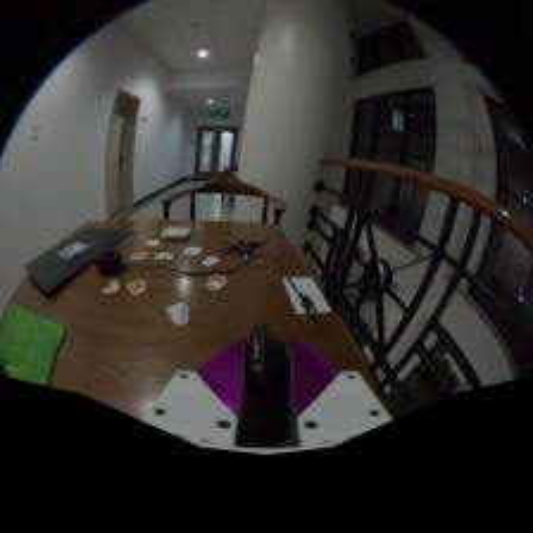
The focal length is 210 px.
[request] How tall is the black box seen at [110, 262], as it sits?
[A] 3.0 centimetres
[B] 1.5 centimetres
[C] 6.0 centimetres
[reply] A
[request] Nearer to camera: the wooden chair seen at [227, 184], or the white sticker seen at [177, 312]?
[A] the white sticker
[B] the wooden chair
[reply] A
